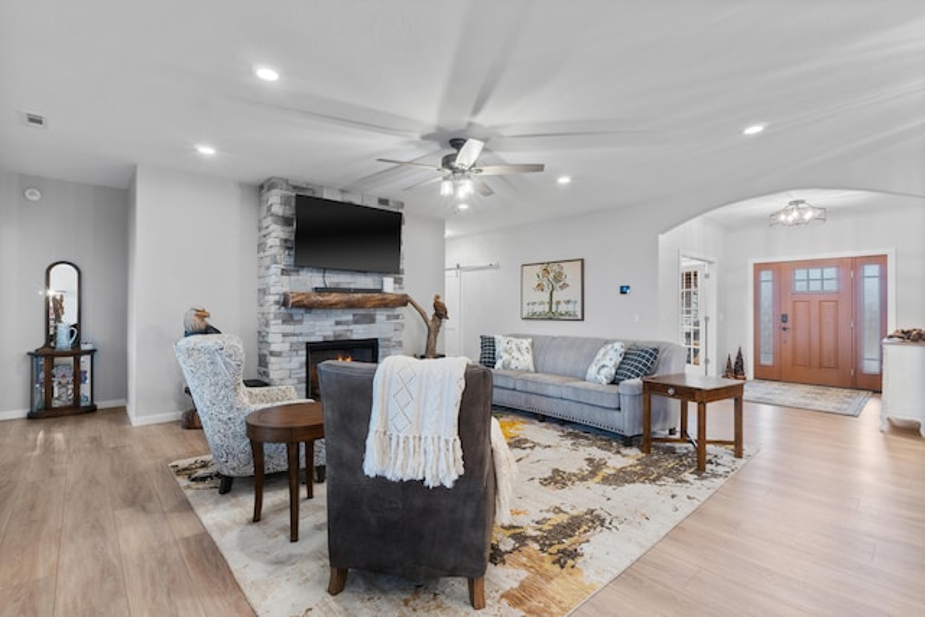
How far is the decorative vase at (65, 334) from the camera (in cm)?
483.0
